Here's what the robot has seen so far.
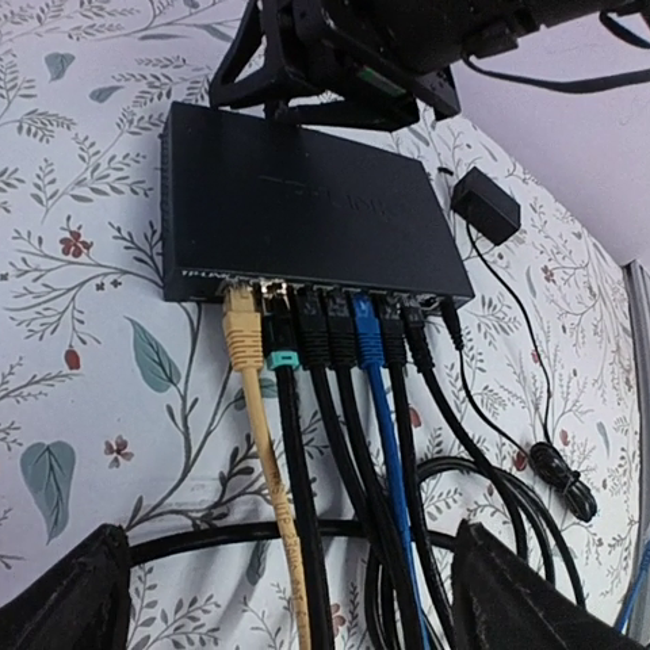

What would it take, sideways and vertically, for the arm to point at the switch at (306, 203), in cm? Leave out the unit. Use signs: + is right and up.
[+0.7, +4.5]

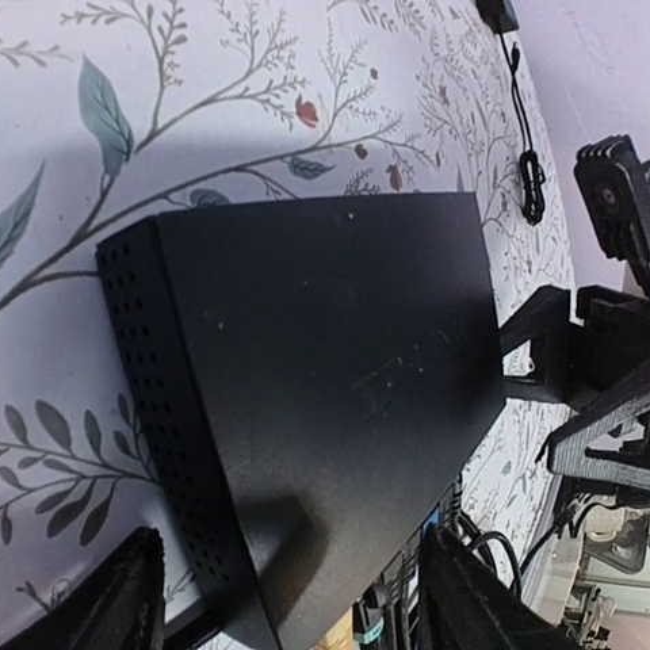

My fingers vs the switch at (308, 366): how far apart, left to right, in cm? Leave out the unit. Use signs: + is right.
+0.3

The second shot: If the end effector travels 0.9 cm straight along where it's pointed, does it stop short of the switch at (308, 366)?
yep

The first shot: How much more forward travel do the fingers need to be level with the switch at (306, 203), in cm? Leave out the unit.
14.8

